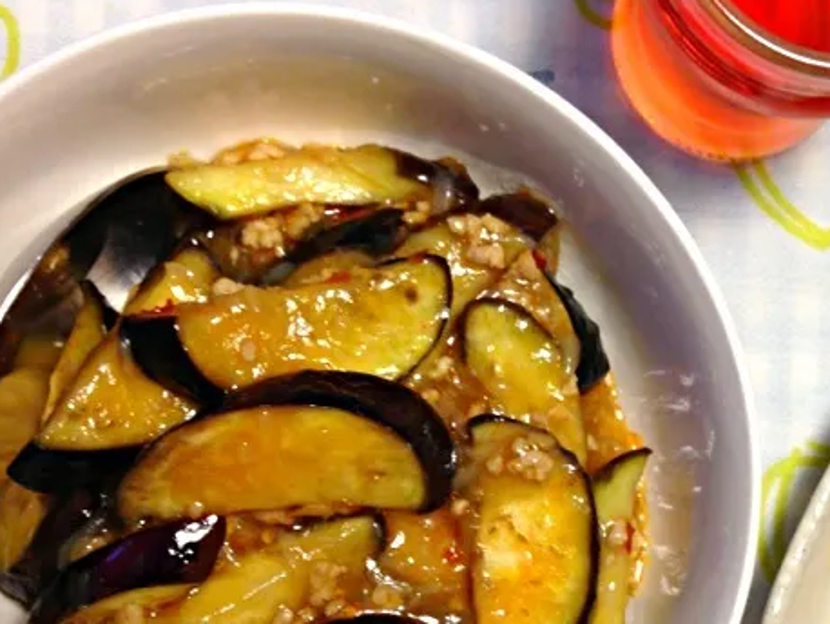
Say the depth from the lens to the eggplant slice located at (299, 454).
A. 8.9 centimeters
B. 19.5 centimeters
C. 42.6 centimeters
C
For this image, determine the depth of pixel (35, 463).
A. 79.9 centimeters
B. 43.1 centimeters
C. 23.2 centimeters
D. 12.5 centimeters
B
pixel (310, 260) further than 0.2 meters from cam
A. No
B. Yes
B
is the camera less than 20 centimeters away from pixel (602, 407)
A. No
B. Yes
A
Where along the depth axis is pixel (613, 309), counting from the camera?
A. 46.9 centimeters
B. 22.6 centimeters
A
